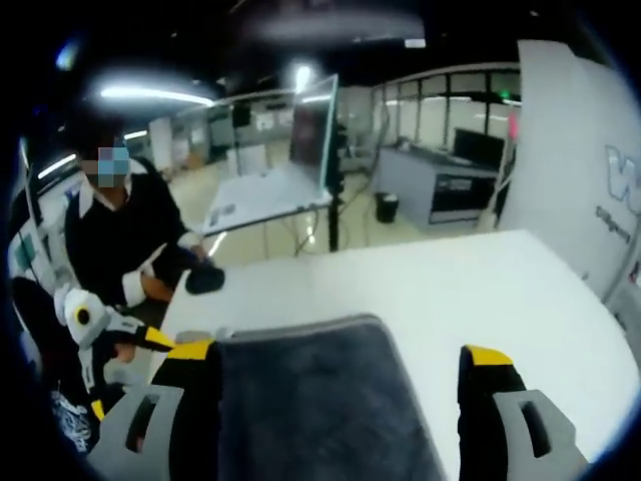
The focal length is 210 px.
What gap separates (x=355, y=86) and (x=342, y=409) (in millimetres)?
5637

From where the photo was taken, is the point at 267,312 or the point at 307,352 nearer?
the point at 307,352

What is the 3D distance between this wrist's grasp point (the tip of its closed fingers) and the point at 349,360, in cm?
16.0

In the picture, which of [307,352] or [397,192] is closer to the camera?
[307,352]

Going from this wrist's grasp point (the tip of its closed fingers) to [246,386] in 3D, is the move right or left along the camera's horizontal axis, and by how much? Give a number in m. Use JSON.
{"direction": "left", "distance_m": 0.126}

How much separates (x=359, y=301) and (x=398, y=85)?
225.78 inches

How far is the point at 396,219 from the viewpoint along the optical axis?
2.328 metres

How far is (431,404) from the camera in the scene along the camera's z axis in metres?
0.196

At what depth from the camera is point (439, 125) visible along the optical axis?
3.300m

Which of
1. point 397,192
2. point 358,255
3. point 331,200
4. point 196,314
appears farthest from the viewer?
point 397,192

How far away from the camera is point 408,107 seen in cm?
392.9

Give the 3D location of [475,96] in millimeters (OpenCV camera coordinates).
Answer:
(2333, -2560, 2215)

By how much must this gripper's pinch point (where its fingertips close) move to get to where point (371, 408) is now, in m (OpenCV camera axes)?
(0.032, 0.134, 0.073)

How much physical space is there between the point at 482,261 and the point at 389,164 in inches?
80.11

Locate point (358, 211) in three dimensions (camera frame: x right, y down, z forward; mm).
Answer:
(282, -468, 2517)

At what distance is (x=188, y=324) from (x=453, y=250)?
0.611 meters

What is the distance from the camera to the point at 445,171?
168.5 cm

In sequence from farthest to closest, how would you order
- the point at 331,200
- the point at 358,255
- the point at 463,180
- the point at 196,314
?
1. the point at 463,180
2. the point at 358,255
3. the point at 331,200
4. the point at 196,314

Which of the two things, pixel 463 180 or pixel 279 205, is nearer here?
pixel 279 205

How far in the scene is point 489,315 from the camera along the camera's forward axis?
30.6 cm

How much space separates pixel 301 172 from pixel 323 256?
0.730 feet

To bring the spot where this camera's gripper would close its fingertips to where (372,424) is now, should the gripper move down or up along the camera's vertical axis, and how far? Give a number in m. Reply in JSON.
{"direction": "down", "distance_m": 0.146}

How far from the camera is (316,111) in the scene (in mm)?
365

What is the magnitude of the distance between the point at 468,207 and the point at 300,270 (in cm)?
226.8

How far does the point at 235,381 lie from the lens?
0.220 metres

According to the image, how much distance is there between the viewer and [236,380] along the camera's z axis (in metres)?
0.222

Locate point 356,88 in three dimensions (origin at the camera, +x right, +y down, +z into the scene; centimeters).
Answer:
(51.6, -393.4, 402.1)
